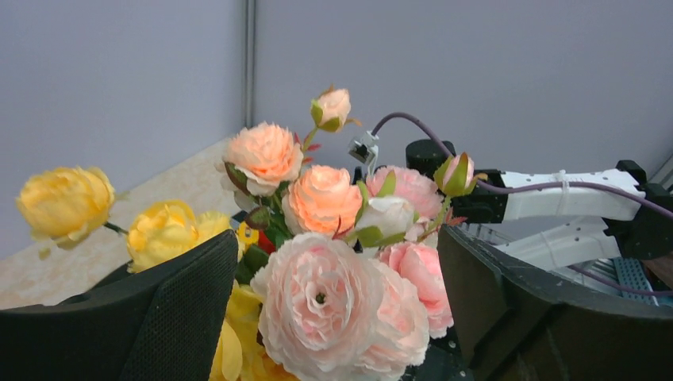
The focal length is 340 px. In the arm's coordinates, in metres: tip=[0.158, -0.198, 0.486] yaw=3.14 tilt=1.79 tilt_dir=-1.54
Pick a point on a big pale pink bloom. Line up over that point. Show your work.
Big pale pink bloom: at (333, 309)
Going straight down, the gripper lands at: (331, 286)
Error right in the picture ≈ 0.003 m
Error up in the picture ≈ -0.009 m
Picture right, in the arm's axes = (cos(yaw), sin(yaw)) = (cos(3.14), sin(3.14)) = (-1.000, 0.002)
Picture up, in the arm's axes = (-sin(yaw), cos(yaw)) = (-0.002, -1.000)
Move = error right × picture right + error up × picture up = 0.003 × (-1.000, 0.002) + (-0.009) × (-0.002, -1.000) = (-0.003, 0.009) m
New position = tip + move = (0.158, -0.198) + (-0.003, 0.009) = (0.155, -0.189) m
Length of the move = √((-0.003)² + 0.009²) = 0.009 m
Lined up to begin with (within 0.02 m)? 0.009 < 0.02, so yes
